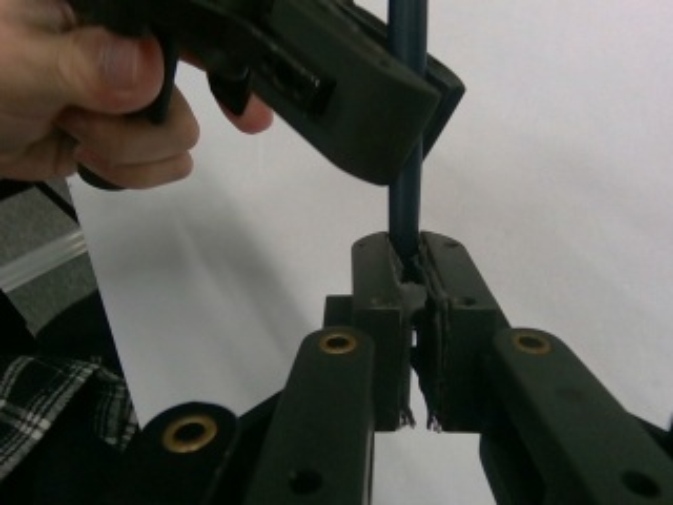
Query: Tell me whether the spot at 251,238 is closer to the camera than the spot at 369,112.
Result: No.
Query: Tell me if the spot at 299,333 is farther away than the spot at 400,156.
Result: Yes.
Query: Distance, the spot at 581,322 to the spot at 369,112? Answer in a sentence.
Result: In the real scene, the spot at 581,322 and the spot at 369,112 are separated by 16.6 cm, point to point.
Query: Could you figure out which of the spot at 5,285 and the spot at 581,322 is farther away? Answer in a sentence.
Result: Looking at the spot at 5,285 and the spot at 581,322, the one further back is the spot at 5,285.
